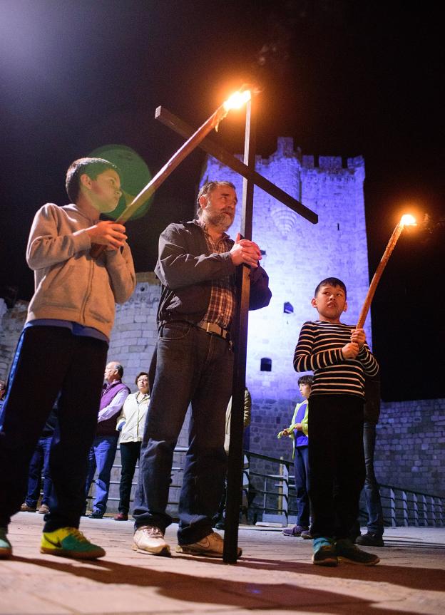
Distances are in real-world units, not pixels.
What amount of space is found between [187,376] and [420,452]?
19713 mm

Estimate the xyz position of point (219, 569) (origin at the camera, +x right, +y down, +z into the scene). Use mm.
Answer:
(-12, 944, 1825)

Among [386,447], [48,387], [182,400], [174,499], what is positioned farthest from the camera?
[386,447]

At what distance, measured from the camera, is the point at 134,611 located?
1.05m

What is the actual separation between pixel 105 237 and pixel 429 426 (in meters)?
20.2

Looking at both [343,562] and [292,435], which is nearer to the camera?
[343,562]

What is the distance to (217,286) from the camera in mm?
2689

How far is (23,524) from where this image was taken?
3219 mm

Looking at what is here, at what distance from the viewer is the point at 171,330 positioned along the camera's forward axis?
8.40 ft

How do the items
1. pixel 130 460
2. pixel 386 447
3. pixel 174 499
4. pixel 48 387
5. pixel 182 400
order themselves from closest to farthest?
pixel 48 387
pixel 182 400
pixel 130 460
pixel 174 499
pixel 386 447

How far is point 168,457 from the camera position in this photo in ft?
7.84

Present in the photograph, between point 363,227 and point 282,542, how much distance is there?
21103mm

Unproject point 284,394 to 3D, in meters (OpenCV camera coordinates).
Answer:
(2.45, 3.46, 20.09)

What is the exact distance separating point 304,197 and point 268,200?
1.94m

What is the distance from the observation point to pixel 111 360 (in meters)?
16.1

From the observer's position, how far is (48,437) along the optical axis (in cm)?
578

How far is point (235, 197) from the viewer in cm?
290

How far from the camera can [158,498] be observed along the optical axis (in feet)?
7.61

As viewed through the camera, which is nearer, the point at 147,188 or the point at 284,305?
the point at 147,188

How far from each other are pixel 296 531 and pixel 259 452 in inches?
553

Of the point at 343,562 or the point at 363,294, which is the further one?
the point at 363,294

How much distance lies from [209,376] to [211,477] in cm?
49

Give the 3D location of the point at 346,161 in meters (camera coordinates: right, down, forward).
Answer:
(6.17, -7.25, 25.08)
